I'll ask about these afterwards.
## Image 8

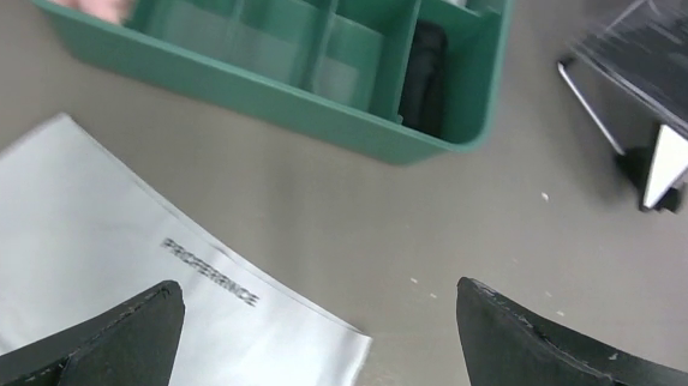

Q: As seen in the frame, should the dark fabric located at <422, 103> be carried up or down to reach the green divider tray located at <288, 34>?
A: up
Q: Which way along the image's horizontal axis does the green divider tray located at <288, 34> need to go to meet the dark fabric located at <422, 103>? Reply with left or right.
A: right
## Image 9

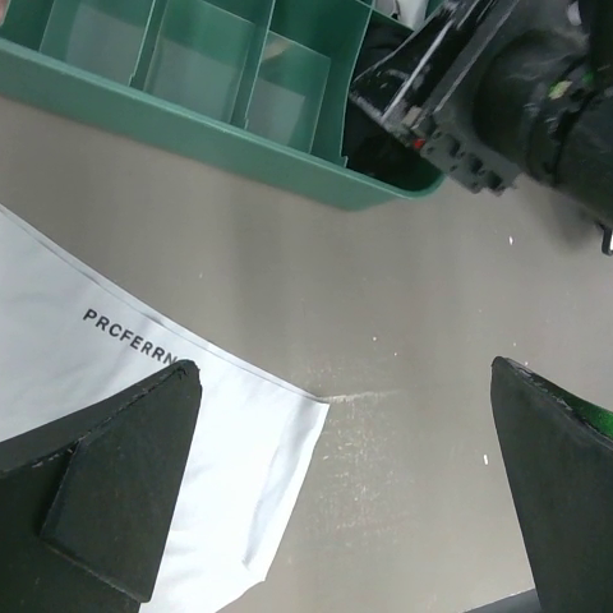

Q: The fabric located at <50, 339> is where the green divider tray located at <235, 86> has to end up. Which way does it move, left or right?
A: left
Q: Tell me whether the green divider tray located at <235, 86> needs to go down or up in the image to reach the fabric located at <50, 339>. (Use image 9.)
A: down
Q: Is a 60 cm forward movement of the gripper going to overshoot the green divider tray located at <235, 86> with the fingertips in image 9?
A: yes
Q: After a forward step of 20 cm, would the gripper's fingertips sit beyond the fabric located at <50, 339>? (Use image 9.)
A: yes
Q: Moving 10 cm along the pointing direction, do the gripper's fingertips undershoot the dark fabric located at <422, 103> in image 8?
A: yes
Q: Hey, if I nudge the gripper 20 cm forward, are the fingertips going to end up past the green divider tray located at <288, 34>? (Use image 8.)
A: no
